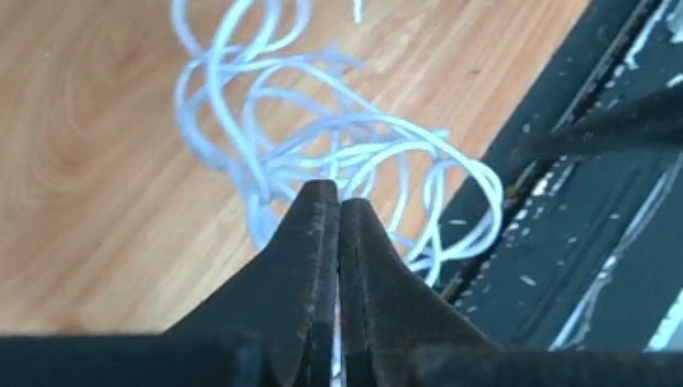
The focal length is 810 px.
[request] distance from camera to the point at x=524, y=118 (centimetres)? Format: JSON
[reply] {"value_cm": 43.6}
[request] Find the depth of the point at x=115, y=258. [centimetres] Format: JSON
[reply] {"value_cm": 37.2}
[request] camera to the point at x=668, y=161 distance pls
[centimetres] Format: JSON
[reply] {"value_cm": 46.5}
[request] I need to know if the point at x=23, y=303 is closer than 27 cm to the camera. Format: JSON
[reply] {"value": false}
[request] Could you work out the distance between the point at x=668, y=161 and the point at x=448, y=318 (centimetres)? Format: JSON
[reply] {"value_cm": 41.6}
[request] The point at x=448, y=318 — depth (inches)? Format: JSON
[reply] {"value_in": 3.6}
